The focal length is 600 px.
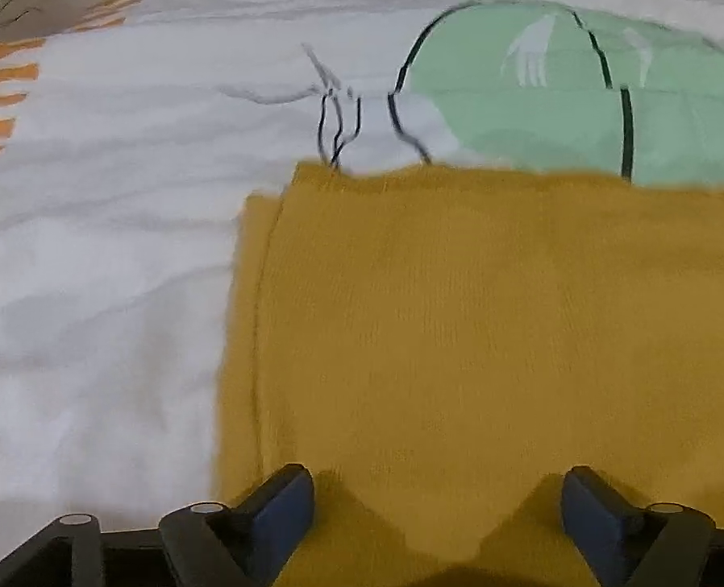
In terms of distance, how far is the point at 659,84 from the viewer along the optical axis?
0.318m

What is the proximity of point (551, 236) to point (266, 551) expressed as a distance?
0.165 metres

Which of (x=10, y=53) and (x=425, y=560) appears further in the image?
(x=10, y=53)

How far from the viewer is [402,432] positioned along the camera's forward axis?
6.47 inches

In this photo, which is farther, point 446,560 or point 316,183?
point 316,183

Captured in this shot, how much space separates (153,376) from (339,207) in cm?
9.9

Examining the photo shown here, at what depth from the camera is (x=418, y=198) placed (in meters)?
0.245

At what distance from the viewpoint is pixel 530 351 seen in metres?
0.183

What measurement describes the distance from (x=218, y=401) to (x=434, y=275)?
0.087m

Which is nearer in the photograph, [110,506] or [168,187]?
[110,506]

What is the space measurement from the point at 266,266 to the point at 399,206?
5.9 cm

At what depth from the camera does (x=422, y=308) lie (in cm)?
20.1

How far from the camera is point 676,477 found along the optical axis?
143mm

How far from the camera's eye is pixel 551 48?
35.0 cm

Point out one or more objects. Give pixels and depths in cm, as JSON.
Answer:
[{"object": "mustard-yellow knit garment", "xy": [607, 320], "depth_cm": 19.0}, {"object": "white bedsheet", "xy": [42, 255], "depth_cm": 24.1}]

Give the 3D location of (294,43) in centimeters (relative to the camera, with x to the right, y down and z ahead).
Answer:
(-4.8, -16.7, 37.5)

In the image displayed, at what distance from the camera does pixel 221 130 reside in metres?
0.325

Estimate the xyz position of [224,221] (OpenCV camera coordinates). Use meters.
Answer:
(-0.060, -0.032, 0.257)
